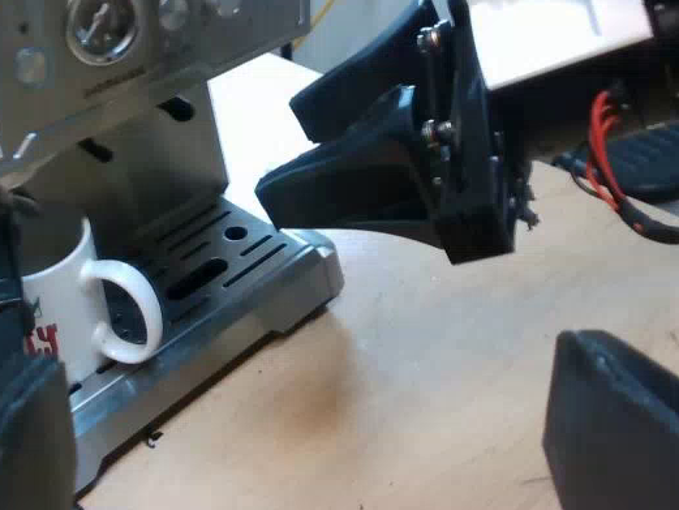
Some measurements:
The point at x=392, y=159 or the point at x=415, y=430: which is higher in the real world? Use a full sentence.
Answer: Of the point at x=392, y=159 and the point at x=415, y=430, the point at x=392, y=159 is higher.
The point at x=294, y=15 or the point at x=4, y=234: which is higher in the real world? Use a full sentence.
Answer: Of the point at x=294, y=15 and the point at x=4, y=234, the point at x=294, y=15 is higher.
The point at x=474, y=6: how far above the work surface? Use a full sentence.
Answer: Relative to the work surface, the height of the point at x=474, y=6 is 0.331 m.
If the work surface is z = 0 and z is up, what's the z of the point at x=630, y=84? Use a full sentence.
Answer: Relative to the work surface, the height of the point at x=630, y=84 is 0.317 m.
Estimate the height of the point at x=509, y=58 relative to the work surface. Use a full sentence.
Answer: Measured up from the work surface, the point at x=509, y=58 is at 0.322 m.
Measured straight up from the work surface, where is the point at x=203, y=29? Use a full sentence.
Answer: Relative to the work surface, the height of the point at x=203, y=29 is 0.256 m.
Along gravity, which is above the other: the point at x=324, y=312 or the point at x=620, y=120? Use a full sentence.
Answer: Of the point at x=324, y=312 and the point at x=620, y=120, the point at x=620, y=120 is higher.
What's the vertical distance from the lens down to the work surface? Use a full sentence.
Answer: The lens's height over the work surface is 0.432 m.
